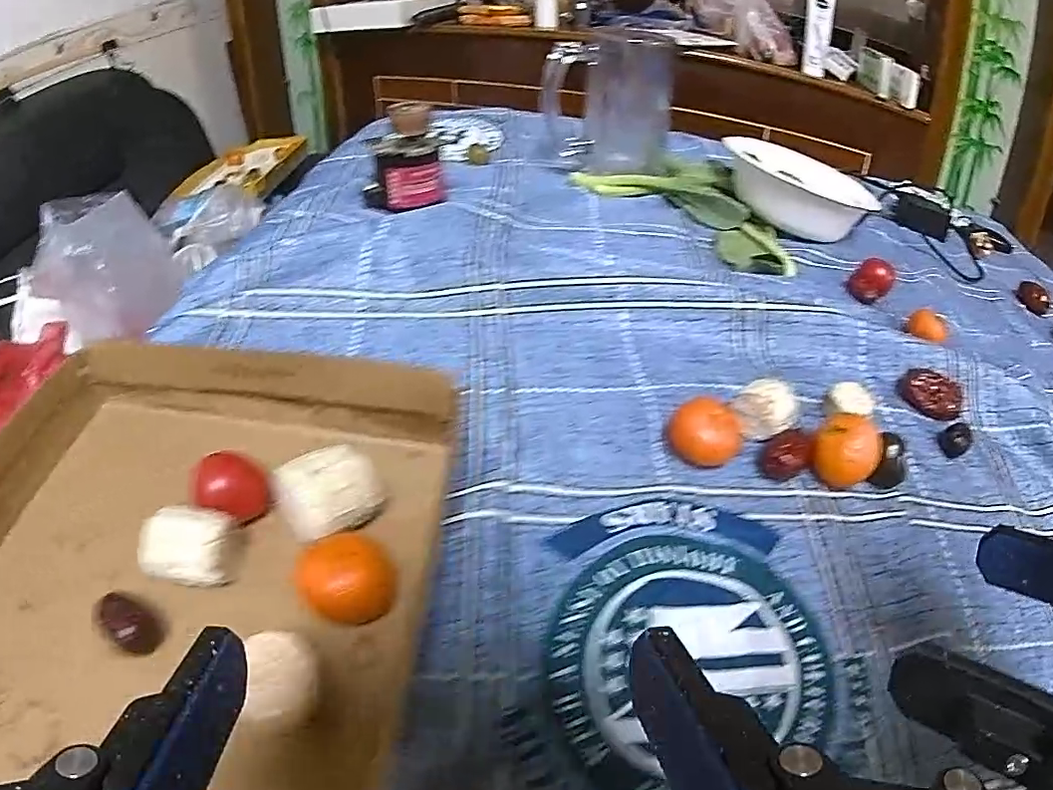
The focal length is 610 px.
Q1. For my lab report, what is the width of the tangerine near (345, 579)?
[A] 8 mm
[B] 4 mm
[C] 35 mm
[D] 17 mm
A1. C

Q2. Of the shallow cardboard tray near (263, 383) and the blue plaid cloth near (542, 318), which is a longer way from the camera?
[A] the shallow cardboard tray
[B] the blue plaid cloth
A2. B

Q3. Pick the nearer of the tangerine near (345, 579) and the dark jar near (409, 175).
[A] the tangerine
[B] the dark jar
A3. A

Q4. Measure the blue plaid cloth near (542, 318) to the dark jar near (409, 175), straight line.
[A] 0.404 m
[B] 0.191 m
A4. B

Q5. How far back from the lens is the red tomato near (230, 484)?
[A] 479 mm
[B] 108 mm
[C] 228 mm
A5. C

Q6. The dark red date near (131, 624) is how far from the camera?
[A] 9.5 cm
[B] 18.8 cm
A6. B

